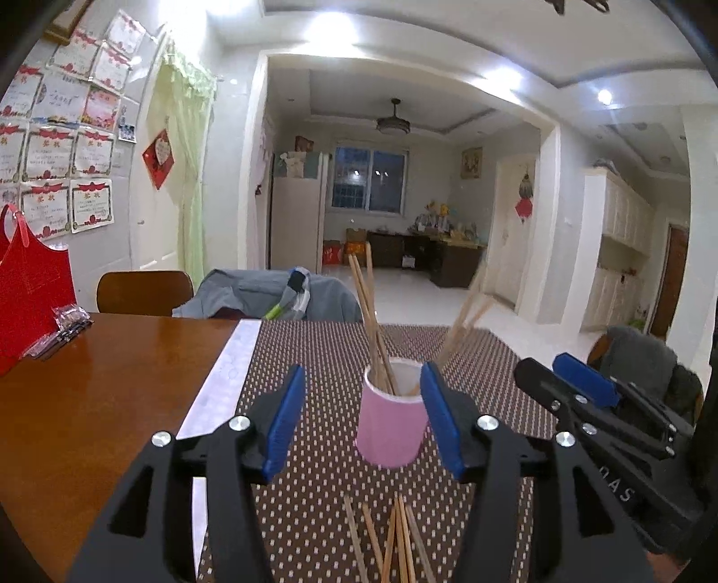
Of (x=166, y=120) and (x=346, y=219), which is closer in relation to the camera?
(x=166, y=120)

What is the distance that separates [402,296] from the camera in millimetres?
3253

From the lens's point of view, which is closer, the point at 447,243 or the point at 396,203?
the point at 447,243

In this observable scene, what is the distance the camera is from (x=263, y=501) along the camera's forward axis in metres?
0.219

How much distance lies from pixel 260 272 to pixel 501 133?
4.057 m

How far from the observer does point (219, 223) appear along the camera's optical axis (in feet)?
7.210

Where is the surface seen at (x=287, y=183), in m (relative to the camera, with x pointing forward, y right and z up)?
(3.508, -1.039, 1.620)

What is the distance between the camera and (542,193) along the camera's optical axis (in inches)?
97.34

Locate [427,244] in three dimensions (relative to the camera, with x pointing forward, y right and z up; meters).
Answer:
(4.428, 1.087, 0.915)

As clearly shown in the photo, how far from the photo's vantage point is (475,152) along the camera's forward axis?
3.781m

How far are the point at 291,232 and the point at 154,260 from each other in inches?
94.91

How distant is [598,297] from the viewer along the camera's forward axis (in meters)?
2.431

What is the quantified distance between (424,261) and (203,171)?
11.770ft

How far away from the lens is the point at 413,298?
126.27 inches

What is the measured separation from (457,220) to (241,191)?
3580mm

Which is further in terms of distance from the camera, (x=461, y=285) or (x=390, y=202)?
(x=390, y=202)

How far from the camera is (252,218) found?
101.14 inches
